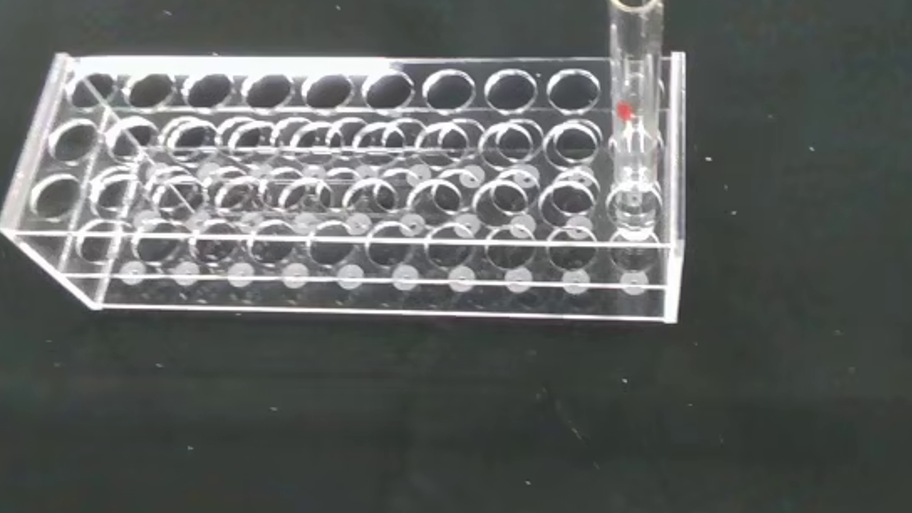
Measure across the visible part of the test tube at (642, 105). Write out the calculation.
Physical span ≈ 1.5 cm
Edge pixels: (614, 105), (659, 105)
Span in pixels = 659 - 614 = 45 px
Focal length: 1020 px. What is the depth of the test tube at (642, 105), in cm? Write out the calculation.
Distance = focal length × physical span / span in pixels = 1020 × 1.5 / 45 = 34.0 cm
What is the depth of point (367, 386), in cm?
41.2
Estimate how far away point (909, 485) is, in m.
0.376
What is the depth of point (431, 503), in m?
0.388
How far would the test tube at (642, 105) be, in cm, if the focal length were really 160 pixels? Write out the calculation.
Distance = focal length × physical span / span in pixels = 160 × 1.5 / 45 = 5.3 cm
